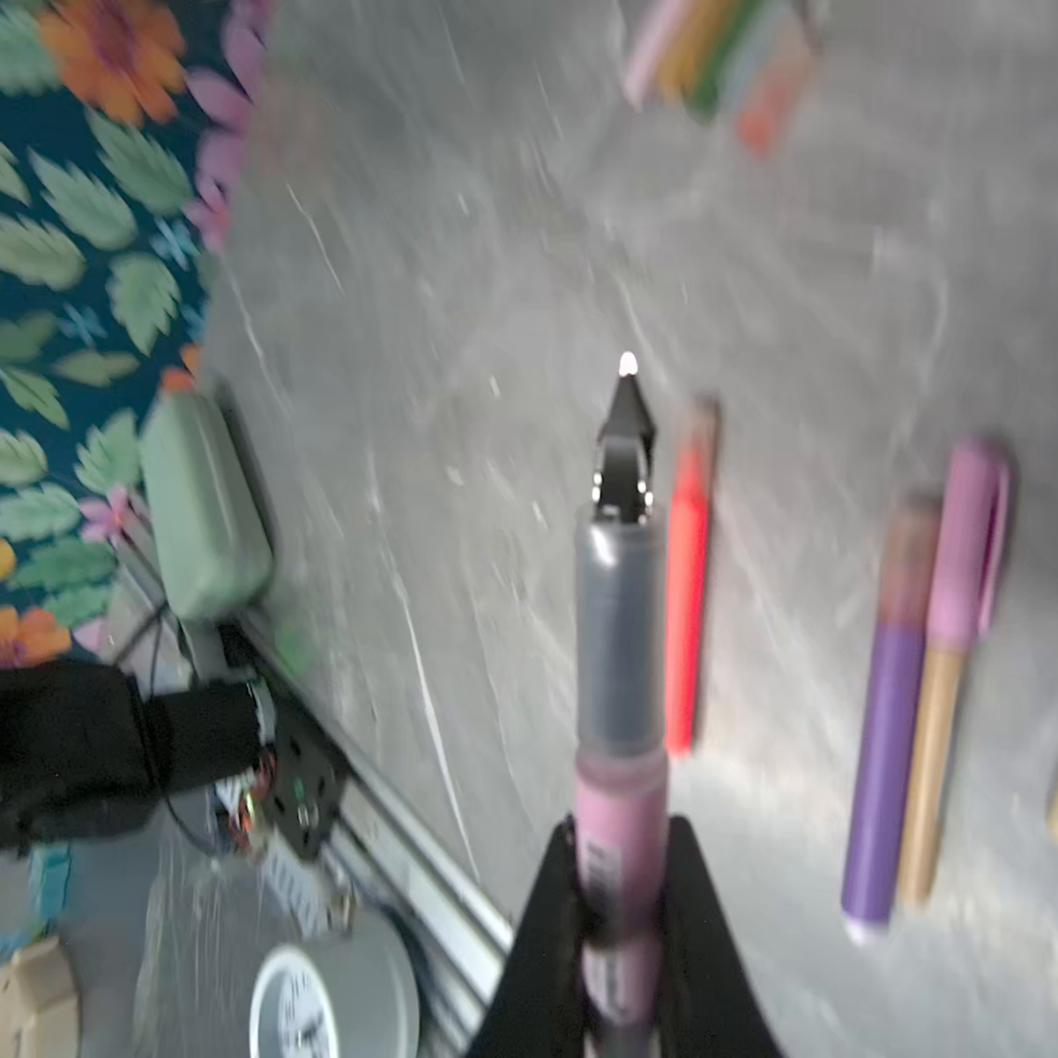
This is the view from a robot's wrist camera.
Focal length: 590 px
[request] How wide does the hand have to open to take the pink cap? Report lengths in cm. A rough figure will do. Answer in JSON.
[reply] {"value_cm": 2}
